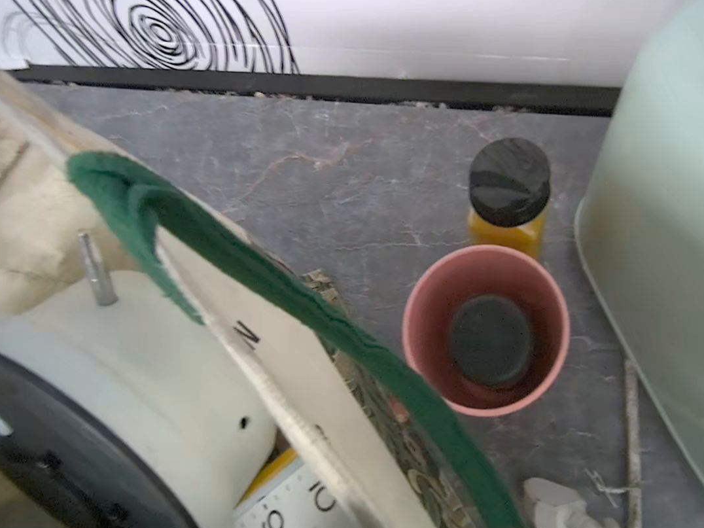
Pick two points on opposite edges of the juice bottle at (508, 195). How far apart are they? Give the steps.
Actual size ~ 4.2 cm
Endpoints: (468, 188), (549, 202)
Apparent size = sqrt((549 - 468)**2 + (202 - 188)**2) = 82 px
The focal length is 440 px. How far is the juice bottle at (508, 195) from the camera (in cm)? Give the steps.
Depth = focal length * actual size / apparent size = 440 * 4.2 / 82 = 22.5 cm
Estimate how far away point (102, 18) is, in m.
0.453
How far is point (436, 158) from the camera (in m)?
0.362
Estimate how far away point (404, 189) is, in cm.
36.0
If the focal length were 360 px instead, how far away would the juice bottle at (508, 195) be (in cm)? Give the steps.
Depth = focal length * actual size / apparent size = 360 * 4.2 / 82 = 18.4 cm
